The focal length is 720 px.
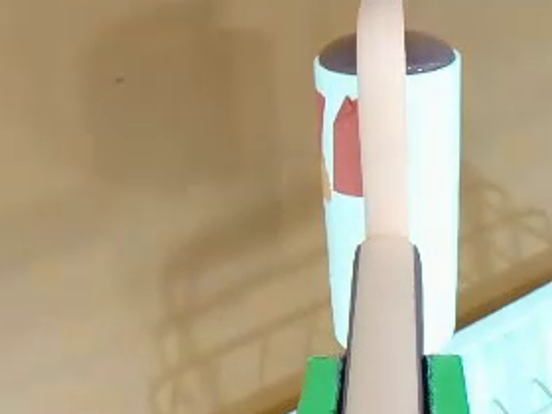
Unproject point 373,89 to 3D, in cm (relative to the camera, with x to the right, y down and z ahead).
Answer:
(2.2, -2.6, 15.8)

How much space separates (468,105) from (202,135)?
118 mm

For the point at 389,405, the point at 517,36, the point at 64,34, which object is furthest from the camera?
the point at 517,36

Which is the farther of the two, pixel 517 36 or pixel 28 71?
pixel 517 36

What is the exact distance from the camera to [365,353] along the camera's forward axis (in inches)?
5.28

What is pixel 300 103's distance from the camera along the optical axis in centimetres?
28.5

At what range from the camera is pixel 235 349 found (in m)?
0.332

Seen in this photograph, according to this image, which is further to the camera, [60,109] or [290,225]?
[290,225]

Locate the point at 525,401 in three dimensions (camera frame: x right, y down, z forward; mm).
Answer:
(148, 118, 400)

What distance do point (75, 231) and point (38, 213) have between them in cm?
1.7

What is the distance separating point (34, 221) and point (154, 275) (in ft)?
0.186

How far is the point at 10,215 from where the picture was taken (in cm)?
27.3

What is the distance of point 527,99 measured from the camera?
312mm

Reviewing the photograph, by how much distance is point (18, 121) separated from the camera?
0.846 feet

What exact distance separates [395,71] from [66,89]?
14.6 cm

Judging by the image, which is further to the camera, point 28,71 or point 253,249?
point 253,249

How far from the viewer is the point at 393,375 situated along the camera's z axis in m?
0.129

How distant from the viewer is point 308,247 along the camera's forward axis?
31.7 cm

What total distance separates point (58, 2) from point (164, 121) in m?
0.062

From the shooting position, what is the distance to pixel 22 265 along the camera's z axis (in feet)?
0.932

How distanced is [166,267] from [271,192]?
0.055m

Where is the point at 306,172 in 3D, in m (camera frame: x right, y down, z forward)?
(0.013, -0.014, 0.300)

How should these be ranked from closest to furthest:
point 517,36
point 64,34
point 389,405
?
point 389,405
point 64,34
point 517,36
